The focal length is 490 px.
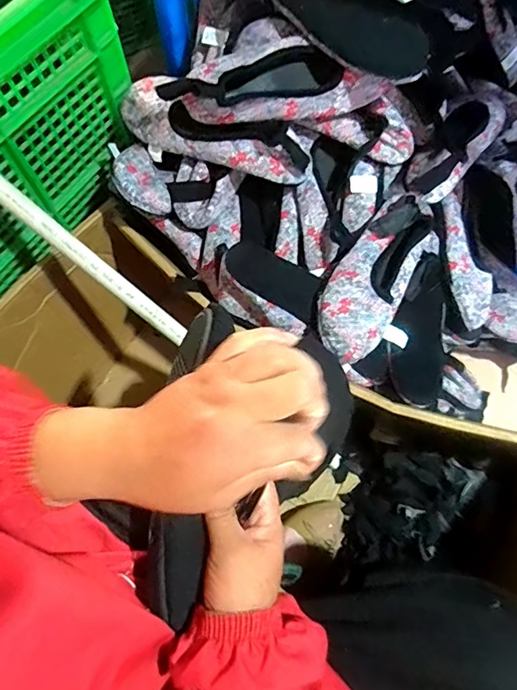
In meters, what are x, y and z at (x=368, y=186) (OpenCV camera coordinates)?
(0.145, -0.210, 0.643)

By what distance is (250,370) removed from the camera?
0.286 m

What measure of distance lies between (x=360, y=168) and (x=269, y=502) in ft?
1.497

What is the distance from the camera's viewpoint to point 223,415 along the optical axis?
271 millimetres

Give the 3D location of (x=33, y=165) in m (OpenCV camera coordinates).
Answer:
(-0.282, -0.225, 0.609)

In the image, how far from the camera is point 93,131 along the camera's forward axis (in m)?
0.664

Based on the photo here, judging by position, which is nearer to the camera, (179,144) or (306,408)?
(306,408)

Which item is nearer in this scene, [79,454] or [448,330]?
[79,454]

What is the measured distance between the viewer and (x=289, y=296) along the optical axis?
591 mm

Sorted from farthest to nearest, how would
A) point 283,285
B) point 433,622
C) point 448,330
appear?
1. point 448,330
2. point 283,285
3. point 433,622

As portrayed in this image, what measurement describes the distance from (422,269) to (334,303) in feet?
0.527

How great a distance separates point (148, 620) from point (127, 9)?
125.2 cm

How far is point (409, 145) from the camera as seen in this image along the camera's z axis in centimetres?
62.7

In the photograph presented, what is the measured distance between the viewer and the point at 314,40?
0.568m

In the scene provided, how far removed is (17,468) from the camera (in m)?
0.285

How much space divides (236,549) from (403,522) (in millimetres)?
459

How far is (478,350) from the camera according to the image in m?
0.874

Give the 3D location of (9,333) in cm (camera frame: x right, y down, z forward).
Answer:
(-33.7, -1.5, 65.6)

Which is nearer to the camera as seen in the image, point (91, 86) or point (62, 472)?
point (62, 472)

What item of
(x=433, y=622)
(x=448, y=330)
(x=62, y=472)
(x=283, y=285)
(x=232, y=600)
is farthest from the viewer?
(x=448, y=330)

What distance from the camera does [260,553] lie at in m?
0.346

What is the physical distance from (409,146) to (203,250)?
0.299 meters
